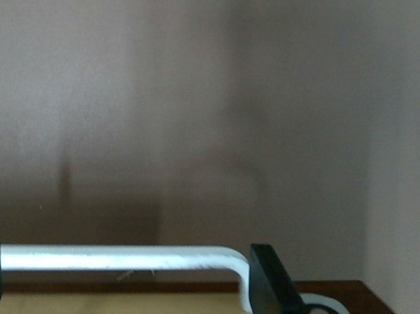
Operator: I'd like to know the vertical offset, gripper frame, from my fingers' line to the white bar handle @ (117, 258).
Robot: 3.2cm down.
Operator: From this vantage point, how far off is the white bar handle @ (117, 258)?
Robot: Its depth is about 22.6cm.
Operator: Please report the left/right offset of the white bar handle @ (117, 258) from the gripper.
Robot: I'd say 0.9cm to the left.
